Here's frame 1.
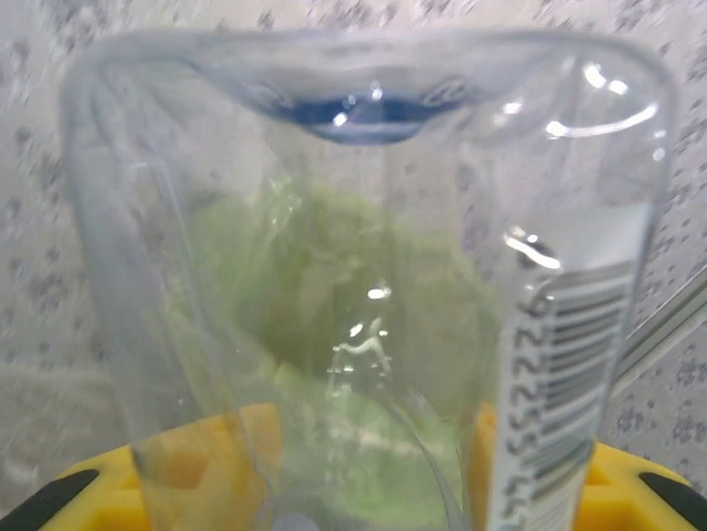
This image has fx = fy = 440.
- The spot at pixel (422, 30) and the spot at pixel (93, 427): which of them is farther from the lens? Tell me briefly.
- The spot at pixel (93, 427), by depth.
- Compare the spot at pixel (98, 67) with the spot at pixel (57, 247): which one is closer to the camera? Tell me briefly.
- The spot at pixel (98, 67), I think.
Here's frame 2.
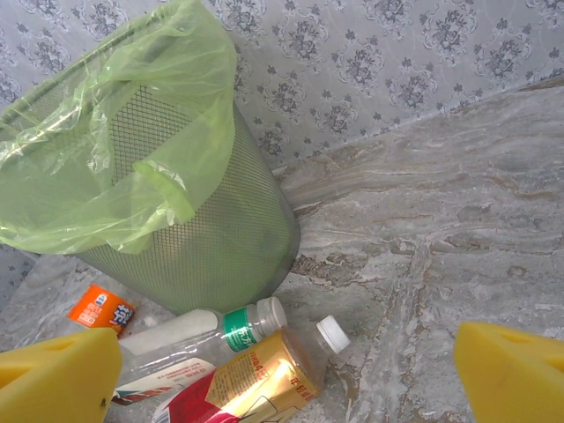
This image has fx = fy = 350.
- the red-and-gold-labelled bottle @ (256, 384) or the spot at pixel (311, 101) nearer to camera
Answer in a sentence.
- The red-and-gold-labelled bottle @ (256, 384) is the nearer one.
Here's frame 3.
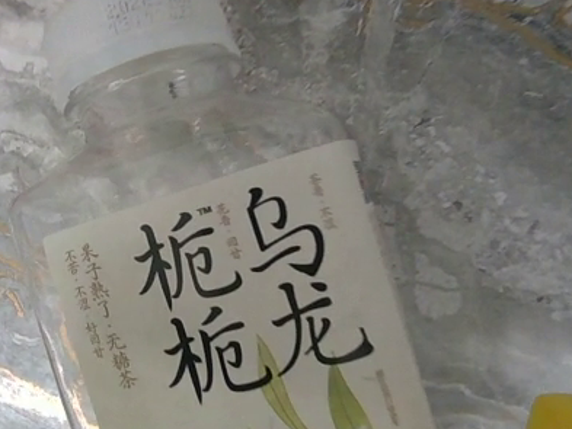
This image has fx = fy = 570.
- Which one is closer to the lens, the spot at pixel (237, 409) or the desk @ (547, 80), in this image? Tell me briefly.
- Looks like the spot at pixel (237, 409).
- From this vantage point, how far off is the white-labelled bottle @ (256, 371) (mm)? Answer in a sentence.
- It's 98 mm away.
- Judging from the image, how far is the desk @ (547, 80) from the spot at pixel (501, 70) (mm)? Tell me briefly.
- Approximately 11 mm.
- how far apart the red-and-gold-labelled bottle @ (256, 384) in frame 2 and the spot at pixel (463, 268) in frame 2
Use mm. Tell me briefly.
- Estimated: 217 mm.
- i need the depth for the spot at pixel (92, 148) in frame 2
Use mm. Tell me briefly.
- Estimated at 221 mm.
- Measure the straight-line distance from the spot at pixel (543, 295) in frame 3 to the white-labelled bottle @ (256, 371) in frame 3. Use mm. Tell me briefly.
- Looks like 81 mm.
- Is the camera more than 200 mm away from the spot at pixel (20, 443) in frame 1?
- yes
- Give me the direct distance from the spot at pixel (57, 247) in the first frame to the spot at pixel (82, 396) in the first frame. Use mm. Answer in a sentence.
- I get 167 mm.
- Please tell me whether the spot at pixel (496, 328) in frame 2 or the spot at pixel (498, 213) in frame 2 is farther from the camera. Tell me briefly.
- The spot at pixel (498, 213) in frame 2, I'd say.
